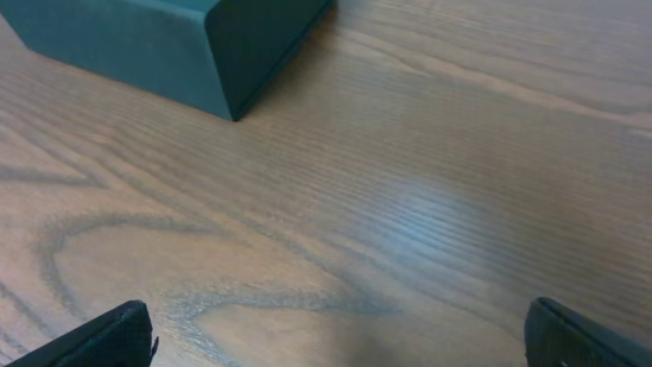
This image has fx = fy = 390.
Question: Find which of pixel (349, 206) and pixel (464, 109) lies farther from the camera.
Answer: Pixel (464, 109)

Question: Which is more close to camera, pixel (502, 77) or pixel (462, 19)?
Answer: Pixel (502, 77)

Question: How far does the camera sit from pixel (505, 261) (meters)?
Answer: About 0.209 m

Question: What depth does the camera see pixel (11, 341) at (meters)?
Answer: About 0.192 m

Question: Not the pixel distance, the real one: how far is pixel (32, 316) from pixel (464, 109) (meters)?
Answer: About 0.290 m

